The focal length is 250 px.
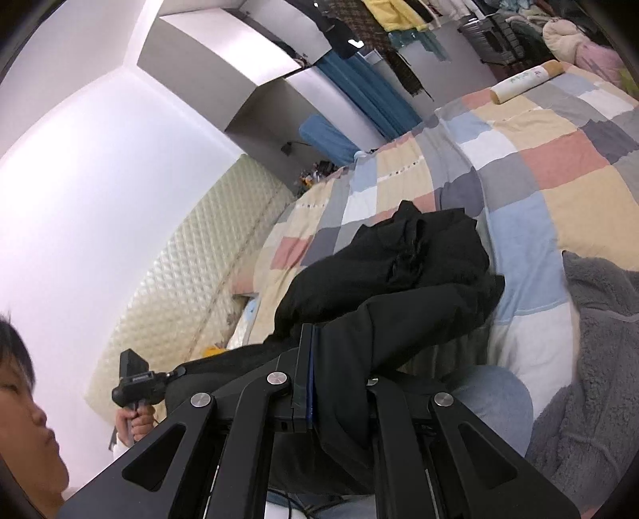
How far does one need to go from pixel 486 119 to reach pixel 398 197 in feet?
1.503

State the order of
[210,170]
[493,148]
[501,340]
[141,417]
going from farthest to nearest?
1. [210,170]
2. [493,148]
3. [141,417]
4. [501,340]

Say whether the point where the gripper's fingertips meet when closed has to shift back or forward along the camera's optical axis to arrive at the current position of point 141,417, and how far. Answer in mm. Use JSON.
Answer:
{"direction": "forward", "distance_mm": 183}

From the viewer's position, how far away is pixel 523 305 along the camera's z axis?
10.86 inches

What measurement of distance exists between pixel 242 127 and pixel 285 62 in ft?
2.052

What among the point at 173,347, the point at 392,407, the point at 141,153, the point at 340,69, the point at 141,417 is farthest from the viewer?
the point at 340,69

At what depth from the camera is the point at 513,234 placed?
0.348m

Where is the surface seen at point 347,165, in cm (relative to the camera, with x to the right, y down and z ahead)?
(17.4, -57.7, 132.4)

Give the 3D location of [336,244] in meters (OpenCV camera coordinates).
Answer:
(0.070, -0.076, 0.876)

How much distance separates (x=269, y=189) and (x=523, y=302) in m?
1.497

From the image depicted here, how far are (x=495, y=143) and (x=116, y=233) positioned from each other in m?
1.600

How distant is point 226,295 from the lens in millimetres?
1171

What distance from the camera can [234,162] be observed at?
5.010 ft

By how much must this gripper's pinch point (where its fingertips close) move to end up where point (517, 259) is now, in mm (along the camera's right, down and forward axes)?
(347, -48, 192)

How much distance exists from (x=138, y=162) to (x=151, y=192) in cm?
23.3

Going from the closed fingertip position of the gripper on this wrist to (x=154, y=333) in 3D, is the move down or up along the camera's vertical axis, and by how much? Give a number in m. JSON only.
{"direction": "down", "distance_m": 0.264}

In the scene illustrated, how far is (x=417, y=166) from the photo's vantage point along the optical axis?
0.768 m

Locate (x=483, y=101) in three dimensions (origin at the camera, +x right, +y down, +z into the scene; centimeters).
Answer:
(67.2, -66.7, 64.6)

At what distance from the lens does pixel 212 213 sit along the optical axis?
4.038 feet

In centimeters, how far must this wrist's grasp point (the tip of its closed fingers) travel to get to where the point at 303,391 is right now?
5.6

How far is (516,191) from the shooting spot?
382 mm

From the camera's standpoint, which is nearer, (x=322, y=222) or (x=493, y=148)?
(x=493, y=148)

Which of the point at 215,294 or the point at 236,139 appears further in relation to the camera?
the point at 236,139

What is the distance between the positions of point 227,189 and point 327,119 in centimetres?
85.1

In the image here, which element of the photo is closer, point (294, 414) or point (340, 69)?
point (294, 414)

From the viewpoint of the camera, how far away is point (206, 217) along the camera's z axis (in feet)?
3.939

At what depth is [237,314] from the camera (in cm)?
118.8
